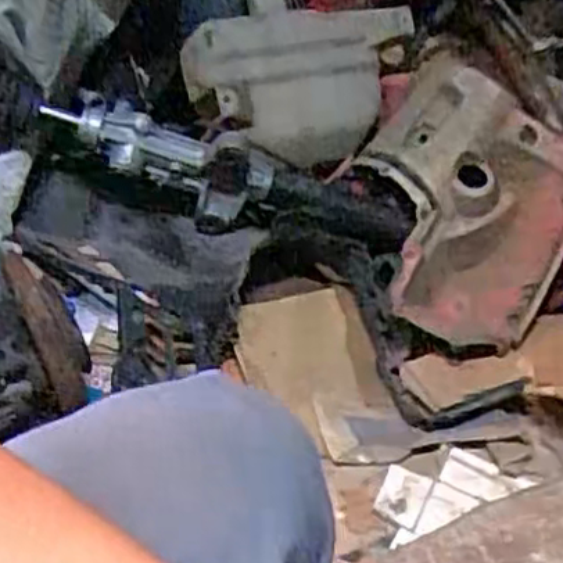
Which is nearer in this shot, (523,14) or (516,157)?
(516,157)

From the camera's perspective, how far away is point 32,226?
1.049 metres

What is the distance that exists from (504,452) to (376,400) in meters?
0.142

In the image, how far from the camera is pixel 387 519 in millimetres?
906

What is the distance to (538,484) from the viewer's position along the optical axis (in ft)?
3.065

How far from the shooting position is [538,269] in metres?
1.055

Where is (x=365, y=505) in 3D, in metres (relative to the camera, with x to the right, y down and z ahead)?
(0.083, 0.223, 0.925)

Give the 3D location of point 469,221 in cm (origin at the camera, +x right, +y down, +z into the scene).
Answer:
(20.9, -6.8, 104.9)

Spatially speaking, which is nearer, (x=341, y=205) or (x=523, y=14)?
(x=341, y=205)

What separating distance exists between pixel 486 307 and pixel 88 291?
0.450 m

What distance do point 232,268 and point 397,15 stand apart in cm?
36.0

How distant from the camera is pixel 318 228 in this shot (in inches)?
41.76

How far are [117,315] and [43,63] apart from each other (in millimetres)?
285

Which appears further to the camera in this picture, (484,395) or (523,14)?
(523,14)

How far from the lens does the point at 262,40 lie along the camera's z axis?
3.410 feet

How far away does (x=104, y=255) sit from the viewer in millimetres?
1063

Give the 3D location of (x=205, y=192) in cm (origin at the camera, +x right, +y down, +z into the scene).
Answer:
(-8.6, -10.2, 103.6)

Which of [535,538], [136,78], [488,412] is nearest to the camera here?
[535,538]

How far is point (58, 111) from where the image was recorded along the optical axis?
0.976 metres

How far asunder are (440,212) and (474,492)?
31.3 centimetres

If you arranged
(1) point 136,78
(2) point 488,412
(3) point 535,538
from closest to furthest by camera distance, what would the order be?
1. (3) point 535,538
2. (2) point 488,412
3. (1) point 136,78

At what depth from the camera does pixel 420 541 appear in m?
0.876

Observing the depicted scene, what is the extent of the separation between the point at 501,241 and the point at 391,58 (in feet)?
0.934
